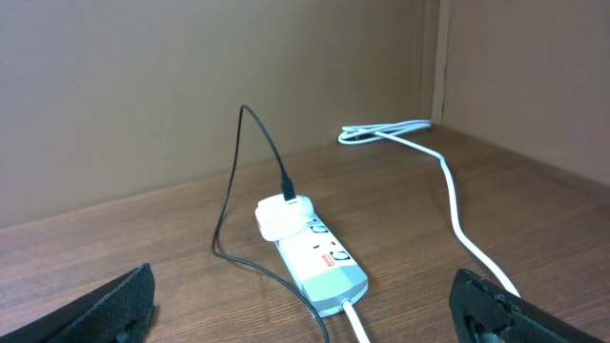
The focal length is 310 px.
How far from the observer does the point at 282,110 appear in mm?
613

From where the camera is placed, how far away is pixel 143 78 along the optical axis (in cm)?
51.5

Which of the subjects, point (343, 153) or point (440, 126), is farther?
point (440, 126)

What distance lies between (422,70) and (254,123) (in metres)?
0.39

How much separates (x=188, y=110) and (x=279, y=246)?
1.085 ft

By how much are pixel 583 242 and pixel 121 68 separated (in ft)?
2.20

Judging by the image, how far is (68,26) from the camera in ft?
1.50

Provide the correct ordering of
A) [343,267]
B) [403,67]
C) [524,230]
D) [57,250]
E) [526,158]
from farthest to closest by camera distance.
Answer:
[403,67] → [526,158] → [57,250] → [524,230] → [343,267]

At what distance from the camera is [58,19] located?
0.45 m

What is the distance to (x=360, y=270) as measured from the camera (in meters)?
0.32

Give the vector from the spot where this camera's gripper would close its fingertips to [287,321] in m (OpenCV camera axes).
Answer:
(-0.014, 0.110, 0.200)

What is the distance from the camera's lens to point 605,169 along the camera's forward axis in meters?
0.41

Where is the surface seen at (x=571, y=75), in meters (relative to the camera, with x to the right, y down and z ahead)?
(0.377, -0.133, 0.429)

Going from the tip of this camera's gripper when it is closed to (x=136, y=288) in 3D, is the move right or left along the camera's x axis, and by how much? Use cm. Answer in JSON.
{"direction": "left", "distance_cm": 4.5}

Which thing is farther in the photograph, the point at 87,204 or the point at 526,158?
the point at 87,204

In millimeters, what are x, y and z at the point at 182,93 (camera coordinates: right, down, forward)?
(-210, -135, 543)

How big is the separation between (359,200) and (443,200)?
0.385 feet

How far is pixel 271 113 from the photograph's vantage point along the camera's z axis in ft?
2.00

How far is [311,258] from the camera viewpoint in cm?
33.2

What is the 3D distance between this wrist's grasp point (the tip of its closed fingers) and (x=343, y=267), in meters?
0.23

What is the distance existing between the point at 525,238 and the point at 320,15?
18.72 inches

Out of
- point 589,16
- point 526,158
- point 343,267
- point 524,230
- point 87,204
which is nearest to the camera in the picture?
point 343,267

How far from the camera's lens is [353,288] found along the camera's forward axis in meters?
0.29

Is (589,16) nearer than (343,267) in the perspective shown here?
No

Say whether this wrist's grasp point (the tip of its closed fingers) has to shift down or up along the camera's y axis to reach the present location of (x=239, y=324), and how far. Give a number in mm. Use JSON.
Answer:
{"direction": "down", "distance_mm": 115}

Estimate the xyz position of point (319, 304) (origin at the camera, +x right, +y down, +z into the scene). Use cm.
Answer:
(1.7, 12.5, 28.7)

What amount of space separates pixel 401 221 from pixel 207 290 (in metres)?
0.25
